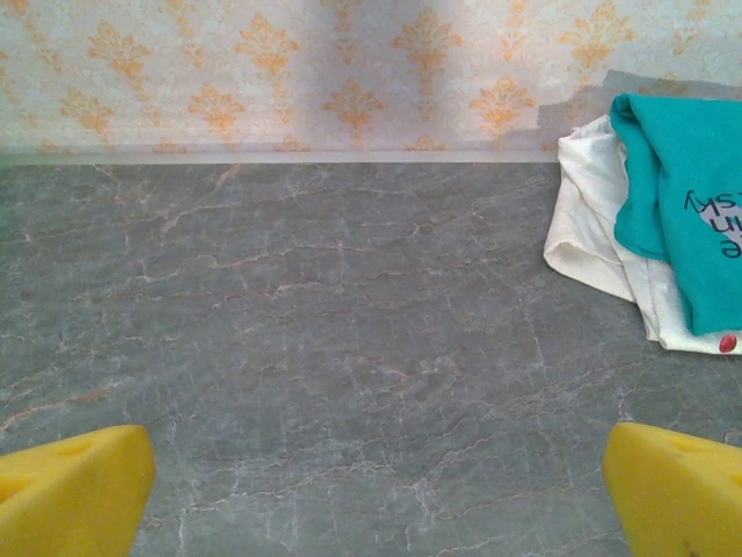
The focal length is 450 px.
- What's the distance between the gripper's fingertips and the whitish t-shirt @ x=597, y=226?
(1) 22.4 centimeters
(2) 32.7 centimeters
(3) 15.4 centimeters
- (2)
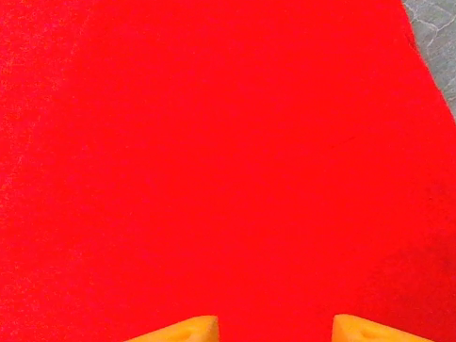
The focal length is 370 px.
- What's the distance between the gripper's fingertips and the red cloth @ x=205, y=140?
(1) 10.6 centimeters
(2) 6.5 centimeters
- (1)
